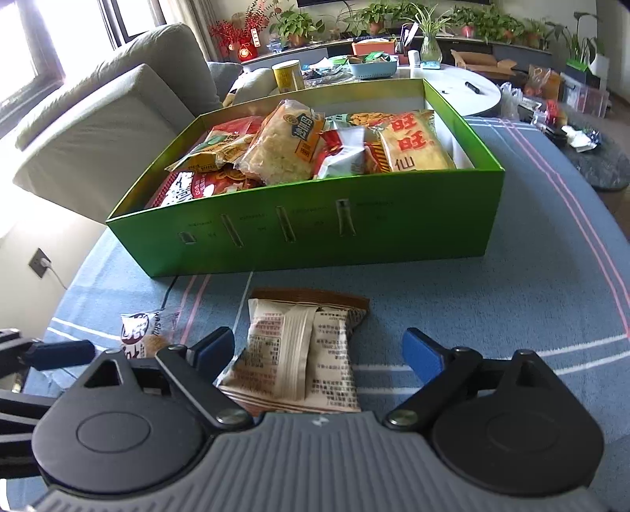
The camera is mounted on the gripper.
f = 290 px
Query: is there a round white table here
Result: yes
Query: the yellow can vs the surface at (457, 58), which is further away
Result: the surface at (457, 58)
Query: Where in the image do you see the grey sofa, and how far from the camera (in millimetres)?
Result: (106, 130), 395mm
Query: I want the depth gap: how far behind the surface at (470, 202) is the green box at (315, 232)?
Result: 29mm
